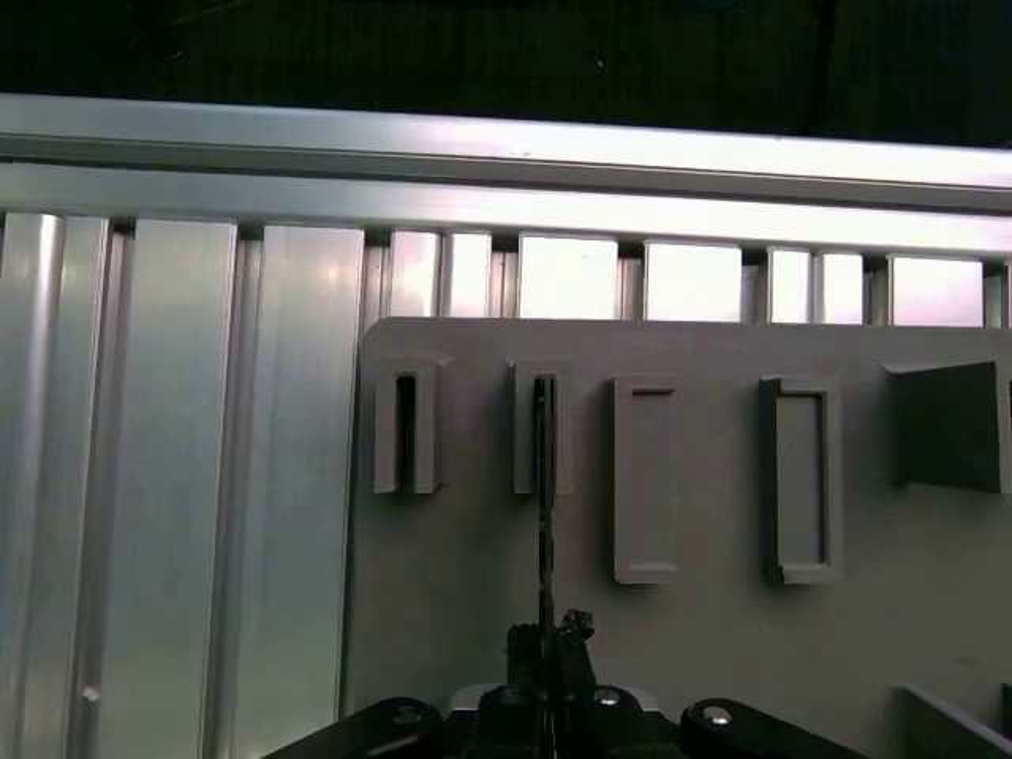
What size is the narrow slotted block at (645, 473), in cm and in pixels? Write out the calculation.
Physical span ≈ 5.8 cm
Edges: (645, 375), (645, 582)
Span in pixels = 582 − 375 = 207 px
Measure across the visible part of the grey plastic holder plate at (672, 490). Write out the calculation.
Physical span ≈ 11.6 cm
Edges: (677, 713), (687, 324)
Span in pixels = √((687 − 677)² + (713 − 324)²) = 389 px
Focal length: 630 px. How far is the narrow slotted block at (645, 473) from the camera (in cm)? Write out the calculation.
Distance = focal length × physical span ÷ span in pixels = 630 × 5.8 ÷ 207 = 17.7 cm
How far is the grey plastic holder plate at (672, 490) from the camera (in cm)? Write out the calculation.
Distance = focal length × physical span ÷ span in pixels = 630 × 11.6 ÷ 389 = 18.8 cm
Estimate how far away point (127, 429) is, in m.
0.188
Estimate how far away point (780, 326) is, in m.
0.190
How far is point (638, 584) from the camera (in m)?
0.185
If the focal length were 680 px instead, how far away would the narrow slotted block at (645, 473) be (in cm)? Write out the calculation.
Distance = focal length × physical span ÷ span in pixels = 680 × 5.8 ÷ 207 = 19.1 cm
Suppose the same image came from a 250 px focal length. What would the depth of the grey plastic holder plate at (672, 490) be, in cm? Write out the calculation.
Distance = focal length × physical span ÷ span in pixels = 250 × 11.6 ÷ 389 = 7.5 cm
